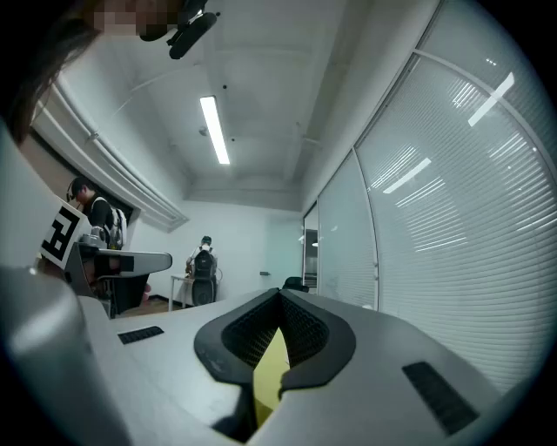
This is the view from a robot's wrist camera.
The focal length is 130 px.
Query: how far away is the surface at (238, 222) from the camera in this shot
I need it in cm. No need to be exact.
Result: Roughly 287 centimeters
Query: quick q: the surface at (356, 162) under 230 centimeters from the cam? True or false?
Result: True
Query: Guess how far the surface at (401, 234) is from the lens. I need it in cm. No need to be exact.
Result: Roughly 64 centimeters
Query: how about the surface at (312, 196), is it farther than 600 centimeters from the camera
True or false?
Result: False
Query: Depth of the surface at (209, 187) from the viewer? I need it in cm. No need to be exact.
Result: Roughly 311 centimeters
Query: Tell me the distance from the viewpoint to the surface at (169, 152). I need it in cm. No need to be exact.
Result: Roughly 212 centimeters
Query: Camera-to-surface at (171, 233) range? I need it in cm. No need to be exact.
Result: Roughly 258 centimeters
